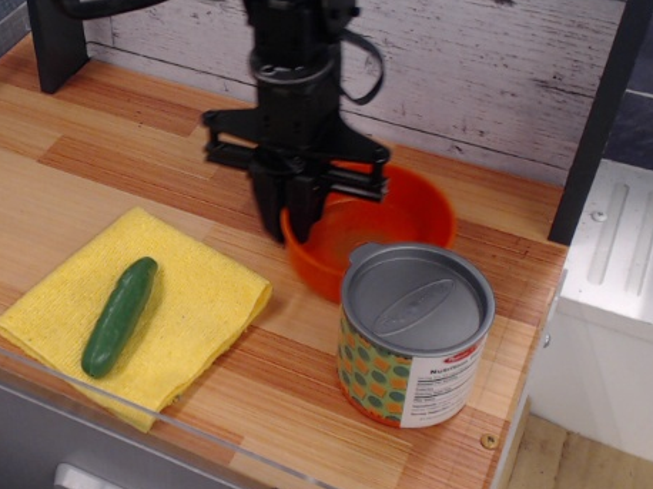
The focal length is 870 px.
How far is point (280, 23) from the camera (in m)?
0.392
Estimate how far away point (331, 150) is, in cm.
43.4
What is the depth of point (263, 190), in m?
0.463
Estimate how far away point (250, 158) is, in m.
0.457
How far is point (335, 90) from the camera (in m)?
0.451
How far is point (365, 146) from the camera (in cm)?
43.5
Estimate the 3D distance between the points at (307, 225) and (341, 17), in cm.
11.6
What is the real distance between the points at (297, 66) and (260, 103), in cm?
3.2
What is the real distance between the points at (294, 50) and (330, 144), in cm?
5.9
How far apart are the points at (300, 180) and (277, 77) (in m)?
0.063
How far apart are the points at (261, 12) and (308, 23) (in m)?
0.023
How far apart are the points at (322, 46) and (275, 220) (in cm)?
11.0
